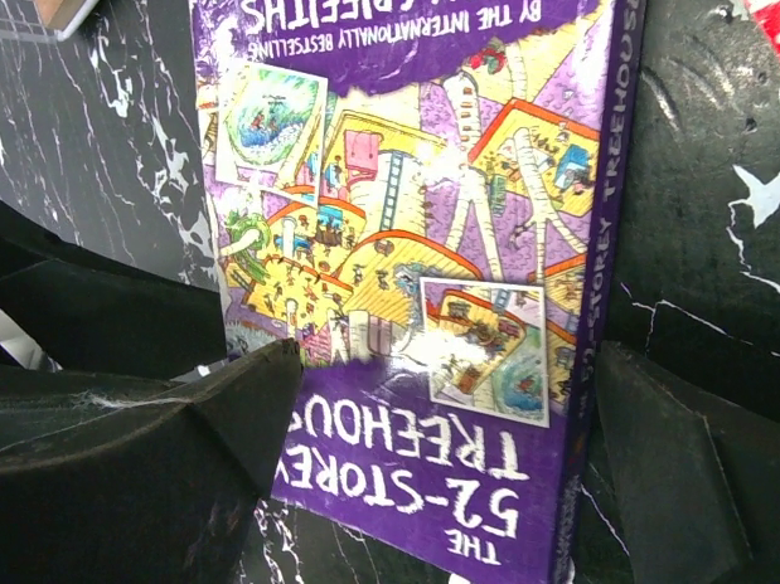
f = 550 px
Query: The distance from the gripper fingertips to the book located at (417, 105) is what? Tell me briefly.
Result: Something like 2.6 inches.
